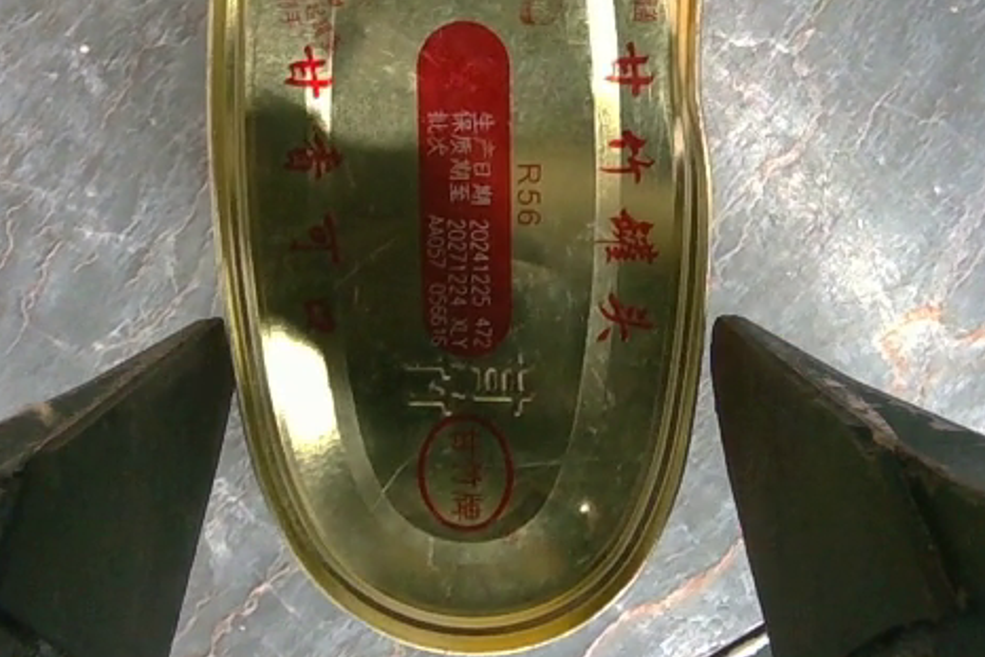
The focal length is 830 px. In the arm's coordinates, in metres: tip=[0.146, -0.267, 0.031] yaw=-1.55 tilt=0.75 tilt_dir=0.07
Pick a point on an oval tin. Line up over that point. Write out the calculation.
Oval tin: at (463, 201)
Where the gripper would land: (467, 337)
Offset right in the image ≈ 0.001 m
Offset up in the image ≈ 0.027 m
Image right, in the arm's axes = (cos(yaw), sin(yaw)) = (cos(-1.55), sin(-1.55)) = (0.021, -1.000)
Image up, in the arm's axes = (-sin(yaw), cos(yaw)) = (1.000, 0.021)
Move = offset right × image right + offset up × image up = 0.001 × (0.021, -1.000) + 0.027 × (1.000, 0.021) = (0.027, 0.000) m
Target = tip + move = (0.146, -0.267) + (0.027, 0.000) = (0.173, -0.267) m
Length of the move = √(0.027² + 0.000²) = 0.027 m
Lined up to begin with (within 0.02 m)? 0.027 ≥ 0.02, so no
